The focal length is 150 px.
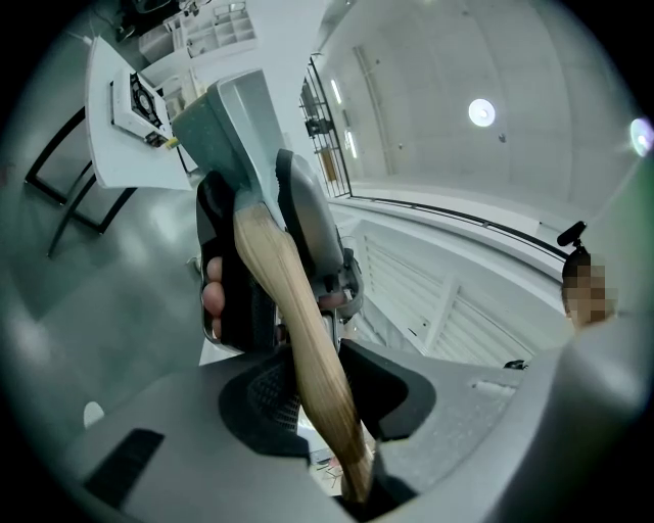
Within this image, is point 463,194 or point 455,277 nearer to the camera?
point 455,277

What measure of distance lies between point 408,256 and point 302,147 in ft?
13.072

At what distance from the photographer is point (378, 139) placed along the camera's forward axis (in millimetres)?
4921

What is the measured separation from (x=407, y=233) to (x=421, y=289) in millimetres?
1027

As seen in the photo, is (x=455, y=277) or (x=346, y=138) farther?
(x=346, y=138)

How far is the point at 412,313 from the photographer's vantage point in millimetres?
2563

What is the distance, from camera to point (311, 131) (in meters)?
3.733

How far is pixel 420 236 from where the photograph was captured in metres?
1.511

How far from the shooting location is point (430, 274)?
1823mm

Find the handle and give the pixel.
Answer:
(290, 306)

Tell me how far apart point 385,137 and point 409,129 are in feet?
3.862

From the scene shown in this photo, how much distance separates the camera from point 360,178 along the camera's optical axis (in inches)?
279.80

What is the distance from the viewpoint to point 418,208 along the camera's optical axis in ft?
8.542

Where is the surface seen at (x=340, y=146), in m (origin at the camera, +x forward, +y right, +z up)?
(4.041, 0.447, 3.561)

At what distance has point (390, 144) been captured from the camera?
4.582 meters

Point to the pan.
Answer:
(230,123)

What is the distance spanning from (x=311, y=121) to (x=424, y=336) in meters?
6.063

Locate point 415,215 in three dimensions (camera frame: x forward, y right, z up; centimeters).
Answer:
(172.8, 111.1, 60.6)

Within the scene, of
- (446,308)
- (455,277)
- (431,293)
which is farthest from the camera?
(431,293)
